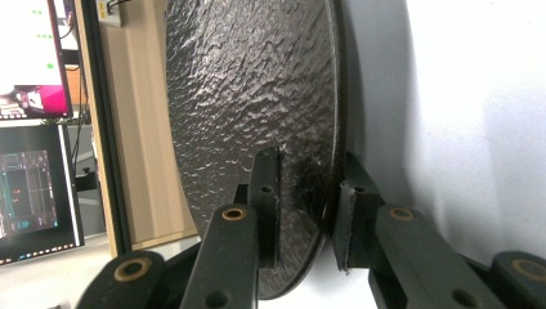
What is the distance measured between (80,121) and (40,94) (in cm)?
19.6

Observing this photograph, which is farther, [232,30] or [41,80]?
[41,80]

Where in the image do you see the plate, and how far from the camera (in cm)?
(251, 97), 13.4 cm

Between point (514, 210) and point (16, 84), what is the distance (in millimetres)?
1696

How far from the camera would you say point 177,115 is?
23.5cm

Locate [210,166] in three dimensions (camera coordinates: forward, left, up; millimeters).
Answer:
(195, 44, -9)

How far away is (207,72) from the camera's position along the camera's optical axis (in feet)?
0.60

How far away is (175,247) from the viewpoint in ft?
3.90

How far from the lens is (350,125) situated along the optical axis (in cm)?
9.0

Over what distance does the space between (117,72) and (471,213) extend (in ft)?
4.22

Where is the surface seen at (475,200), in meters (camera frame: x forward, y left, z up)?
(0.067, -0.049, -0.011)

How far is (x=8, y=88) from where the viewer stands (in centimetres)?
121.4

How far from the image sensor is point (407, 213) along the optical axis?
0.225 ft

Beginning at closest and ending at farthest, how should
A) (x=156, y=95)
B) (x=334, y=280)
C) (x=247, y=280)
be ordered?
1. (x=247, y=280)
2. (x=334, y=280)
3. (x=156, y=95)

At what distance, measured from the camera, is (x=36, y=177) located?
1.26 meters

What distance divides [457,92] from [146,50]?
1.32 meters

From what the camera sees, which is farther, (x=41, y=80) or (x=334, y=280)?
(x=41, y=80)

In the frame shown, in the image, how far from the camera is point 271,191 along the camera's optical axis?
7.8 centimetres
